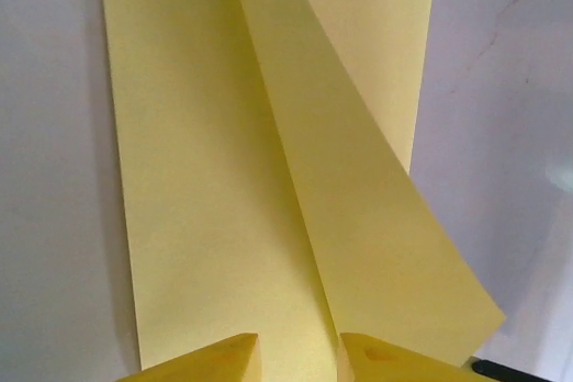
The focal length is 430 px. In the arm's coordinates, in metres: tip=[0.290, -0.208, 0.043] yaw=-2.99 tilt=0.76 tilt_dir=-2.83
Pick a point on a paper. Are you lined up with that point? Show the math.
Paper: pixel (226, 201)
Spot straight below the gripper: (230, 307)
Gap right in the picture ≈ 0.001 m
Gap up in the picture ≈ 0.029 m
Picture right, in the arm's axes = (cos(yaw), sin(yaw)) = (cos(-2.99), sin(-2.99)) = (-0.989, -0.151)
Picture up, in the arm's axes = (-sin(yaw), cos(yaw)) = (0.151, -0.989)
Move = gap right × picture right + gap up × picture up = 0.001 × (-0.989, -0.151) + 0.029 × (0.151, -0.989) = (0.003, -0.029) m
New position = tip + move = (0.290, -0.208) + (0.003, -0.029) = (0.293, -0.237) m
Length of the move = √(0.003² + (-0.029)²) = 0.029 m
Lined up (within 0.02 m)? 0.029 ≥ 0.02, so no
